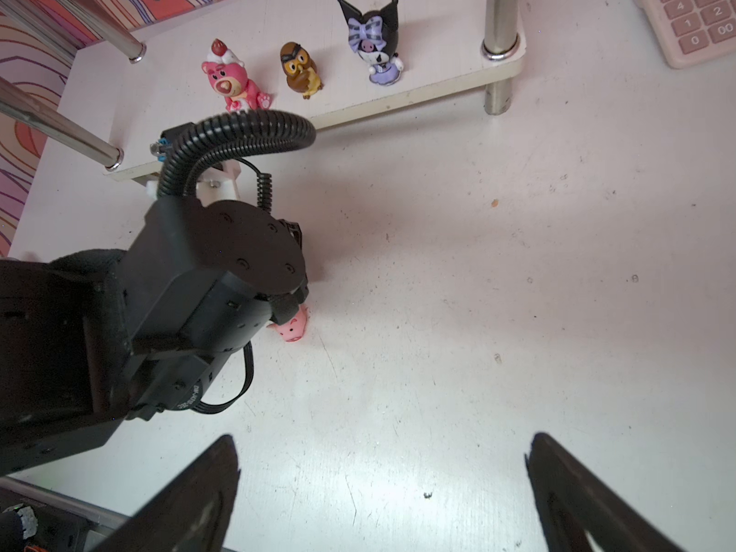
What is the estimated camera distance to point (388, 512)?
26.8 centimetres

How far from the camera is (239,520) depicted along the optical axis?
312mm

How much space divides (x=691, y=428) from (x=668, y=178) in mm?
187

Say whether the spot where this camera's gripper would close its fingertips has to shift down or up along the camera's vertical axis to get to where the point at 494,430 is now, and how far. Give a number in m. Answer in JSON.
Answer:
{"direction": "down", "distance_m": 0.071}

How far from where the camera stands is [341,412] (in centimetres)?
30.2

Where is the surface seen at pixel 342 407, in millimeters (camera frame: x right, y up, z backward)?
(-25, -120, -304)

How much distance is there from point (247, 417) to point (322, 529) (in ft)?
0.412

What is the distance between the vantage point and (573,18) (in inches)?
12.53

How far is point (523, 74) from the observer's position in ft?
1.058

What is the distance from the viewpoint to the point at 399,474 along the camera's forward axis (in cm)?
27.2

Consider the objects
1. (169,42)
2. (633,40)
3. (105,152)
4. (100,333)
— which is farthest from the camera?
(169,42)

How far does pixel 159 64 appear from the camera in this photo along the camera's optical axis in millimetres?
430

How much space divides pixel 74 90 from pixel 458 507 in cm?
90.8

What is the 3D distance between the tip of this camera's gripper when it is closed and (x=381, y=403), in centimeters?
20.6

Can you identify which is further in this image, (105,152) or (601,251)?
(105,152)

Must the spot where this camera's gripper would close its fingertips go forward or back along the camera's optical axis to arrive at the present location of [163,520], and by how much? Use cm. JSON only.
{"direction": "back", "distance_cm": 2.9}

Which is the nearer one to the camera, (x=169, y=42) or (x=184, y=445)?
(x=184, y=445)

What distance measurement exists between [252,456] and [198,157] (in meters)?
0.294

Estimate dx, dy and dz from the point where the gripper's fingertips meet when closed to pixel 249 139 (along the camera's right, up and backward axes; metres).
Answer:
(-0.052, 0.101, -0.031)

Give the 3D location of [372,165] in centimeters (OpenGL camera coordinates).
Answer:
(0.6, 11.9, -35.9)

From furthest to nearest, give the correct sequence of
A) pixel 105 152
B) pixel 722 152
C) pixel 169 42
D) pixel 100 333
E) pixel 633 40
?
pixel 169 42
pixel 105 152
pixel 633 40
pixel 722 152
pixel 100 333

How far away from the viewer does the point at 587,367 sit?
0.799 ft

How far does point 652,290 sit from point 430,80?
251 millimetres

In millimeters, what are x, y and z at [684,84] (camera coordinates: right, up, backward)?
(288, 162, -268)

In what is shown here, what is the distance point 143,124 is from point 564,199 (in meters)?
0.501

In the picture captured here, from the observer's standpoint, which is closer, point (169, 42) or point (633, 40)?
point (633, 40)

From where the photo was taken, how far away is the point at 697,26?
263 millimetres
